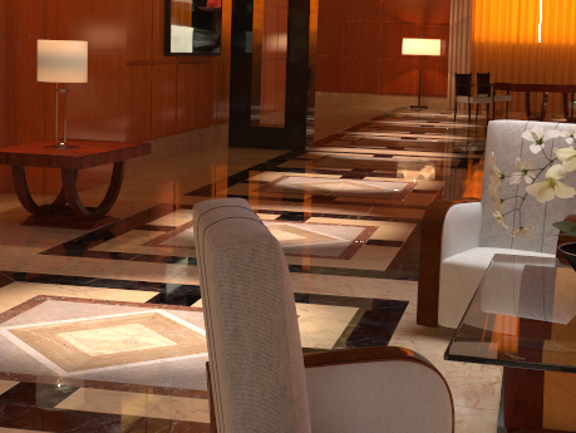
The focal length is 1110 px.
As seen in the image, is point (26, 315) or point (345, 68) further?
point (345, 68)

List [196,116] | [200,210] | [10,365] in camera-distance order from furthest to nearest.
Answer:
[196,116], [10,365], [200,210]

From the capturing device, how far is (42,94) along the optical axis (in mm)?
9057

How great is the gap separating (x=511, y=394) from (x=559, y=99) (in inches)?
843

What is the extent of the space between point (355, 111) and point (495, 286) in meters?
18.8

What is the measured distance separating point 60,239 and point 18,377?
299cm

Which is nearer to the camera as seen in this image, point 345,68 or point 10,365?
point 10,365

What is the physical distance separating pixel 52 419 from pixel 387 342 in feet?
5.45

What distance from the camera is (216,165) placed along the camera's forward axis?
1180 cm

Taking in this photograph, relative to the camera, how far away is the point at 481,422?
3904mm

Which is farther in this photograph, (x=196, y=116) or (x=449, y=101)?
(x=449, y=101)

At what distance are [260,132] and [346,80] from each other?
11.6m

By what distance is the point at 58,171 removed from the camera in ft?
30.0

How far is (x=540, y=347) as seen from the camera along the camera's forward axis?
3040 millimetres

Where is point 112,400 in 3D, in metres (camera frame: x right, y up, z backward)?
(-0.63, -0.66, -4.04)

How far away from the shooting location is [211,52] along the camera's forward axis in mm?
13268

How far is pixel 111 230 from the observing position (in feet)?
24.9

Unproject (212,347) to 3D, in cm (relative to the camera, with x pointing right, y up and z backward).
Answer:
(-15, -25, -219)

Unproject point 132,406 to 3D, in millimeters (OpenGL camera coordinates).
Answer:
(-550, -670, -3989)

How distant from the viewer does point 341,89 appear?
82.4 ft

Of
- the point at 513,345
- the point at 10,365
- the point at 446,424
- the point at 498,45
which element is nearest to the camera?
the point at 446,424

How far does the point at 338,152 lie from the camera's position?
535 inches

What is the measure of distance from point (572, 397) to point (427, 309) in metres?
1.68
